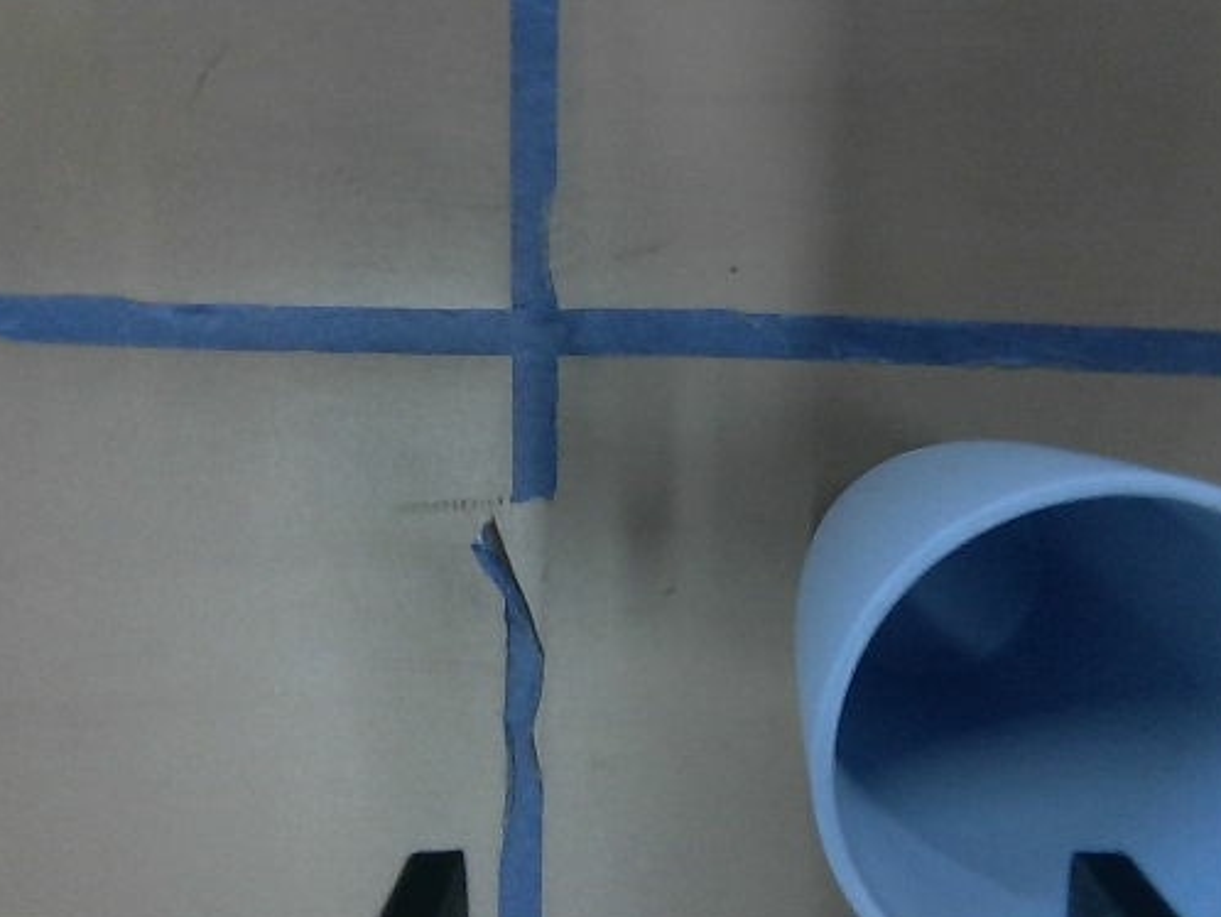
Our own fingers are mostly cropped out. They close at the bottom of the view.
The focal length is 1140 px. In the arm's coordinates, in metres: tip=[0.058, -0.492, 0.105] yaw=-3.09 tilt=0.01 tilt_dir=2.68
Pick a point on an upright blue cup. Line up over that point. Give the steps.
Upright blue cup: at (1097, 704)
Spot straight below the gripper: (726, 680)
Gap right in the picture ≈ 0.072 m
Gap up in the picture ≈ 0.004 m
Picture right, in the arm's axes = (cos(yaw), sin(yaw)) = (cos(-3.09), sin(-3.09)) = (-0.999, -0.052)
Picture up, in the arm's axes = (-sin(yaw), cos(yaw)) = (0.052, -0.999)
Move = gap right × picture right + gap up × picture up = 0.072 × (-0.999, -0.052) + 0.004 × (0.052, -0.999) = (-0.072, -0.008) m
Target = tip + move = (0.058, -0.492) + (-0.072, -0.008) = (-0.014, -0.500) m
Distance to move = √((-0.072)² + (-0.008)²) = 0.072 m
Lined up to begin with (within 0.02 m)? 0.072 ≥ 0.02, so no
